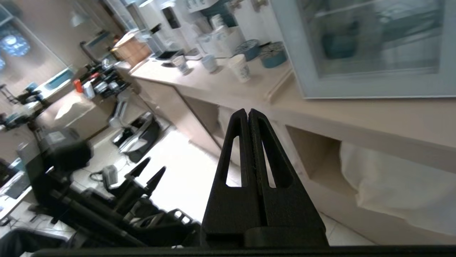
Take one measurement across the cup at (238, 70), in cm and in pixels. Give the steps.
True size: about 11.5 cm
Endpoints: (234, 56), (242, 82)
Size in the image = sqrt((242 - 234)^2 + (82 - 56)^2) = 27 px
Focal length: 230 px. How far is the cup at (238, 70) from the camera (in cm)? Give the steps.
Distance = focal length * true size / size in the image = 230 * 11.5 / 27 = 98.0 cm
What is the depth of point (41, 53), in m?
3.383
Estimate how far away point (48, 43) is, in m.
3.372
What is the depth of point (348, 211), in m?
1.074
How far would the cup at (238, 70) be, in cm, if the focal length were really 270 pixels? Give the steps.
Distance = focal length * true size / size in the image = 270 * 11.5 / 27 = 115.0 cm
